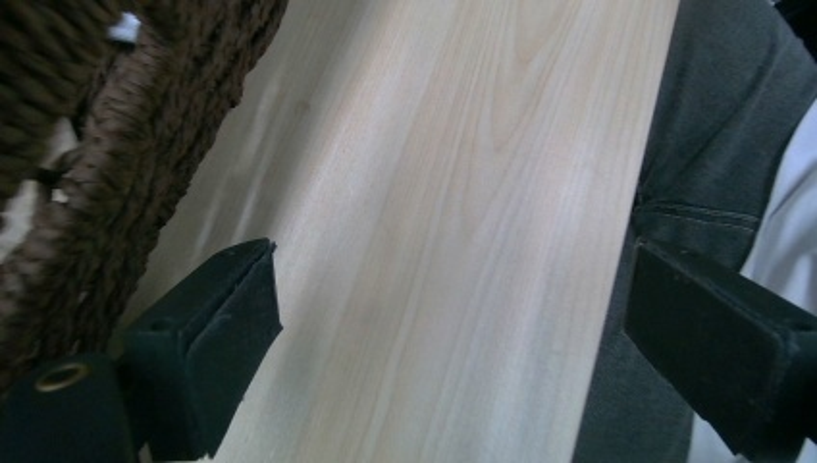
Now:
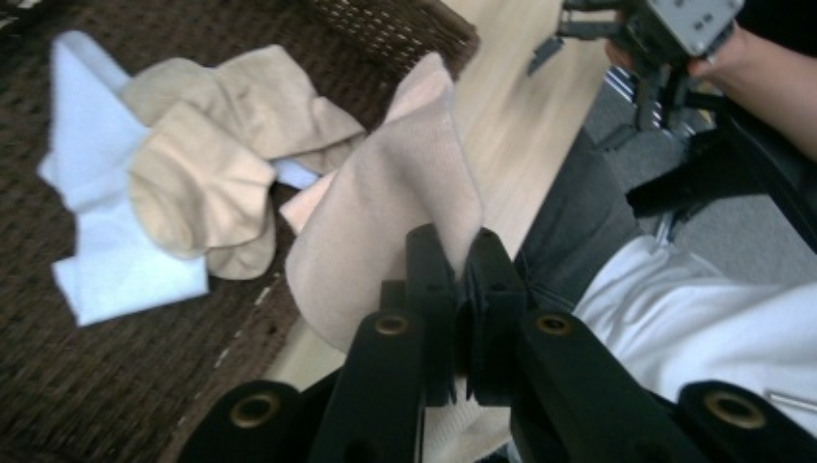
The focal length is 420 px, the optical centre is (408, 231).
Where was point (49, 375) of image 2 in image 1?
out of view
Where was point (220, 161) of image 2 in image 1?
out of view
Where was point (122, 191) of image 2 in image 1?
out of view
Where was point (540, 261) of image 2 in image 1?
[661, 163]
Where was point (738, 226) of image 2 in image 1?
out of view
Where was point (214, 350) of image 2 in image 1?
out of view
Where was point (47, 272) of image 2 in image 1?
out of view
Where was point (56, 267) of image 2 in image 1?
out of view
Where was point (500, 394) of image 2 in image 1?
on the gripper
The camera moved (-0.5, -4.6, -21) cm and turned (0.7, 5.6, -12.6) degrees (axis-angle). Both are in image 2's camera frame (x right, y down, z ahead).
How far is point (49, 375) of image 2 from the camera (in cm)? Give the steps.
Match in image 1: out of view, so can't triangulate
Depth ≈ 27.7 cm
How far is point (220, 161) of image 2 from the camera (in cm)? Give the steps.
Match in image 1: out of view, so can't triangulate
Depth ≈ 29.6 cm
